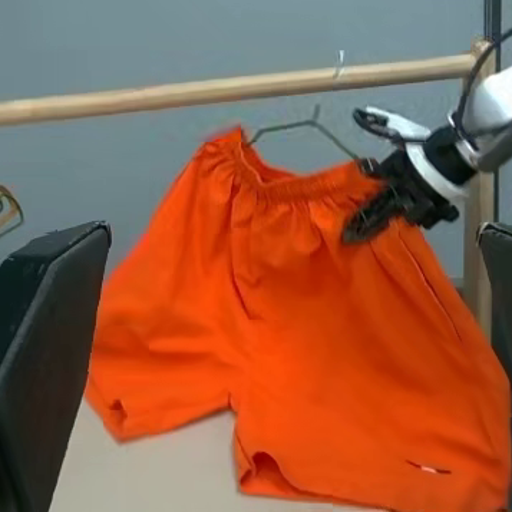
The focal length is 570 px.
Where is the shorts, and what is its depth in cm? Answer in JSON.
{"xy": [313, 326], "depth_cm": 59.2}
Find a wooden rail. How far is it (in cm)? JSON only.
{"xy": [142, 98], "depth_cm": 67.6}
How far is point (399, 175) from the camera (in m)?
0.491
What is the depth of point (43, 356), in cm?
7.2
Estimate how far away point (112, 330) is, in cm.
59.8
